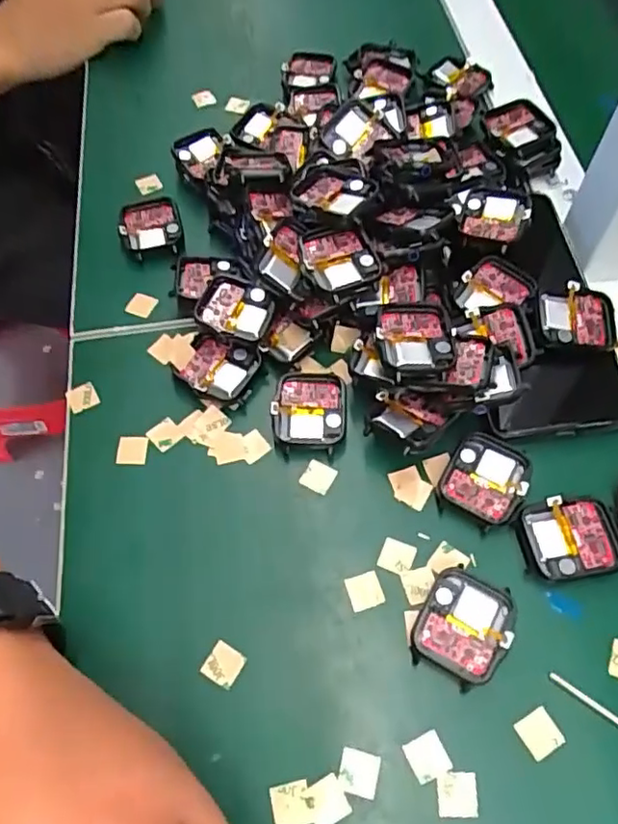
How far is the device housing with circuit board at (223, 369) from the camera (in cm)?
34.0
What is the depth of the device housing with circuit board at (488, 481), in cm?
30.4
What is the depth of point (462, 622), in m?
0.27
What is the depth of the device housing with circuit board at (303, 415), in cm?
32.7
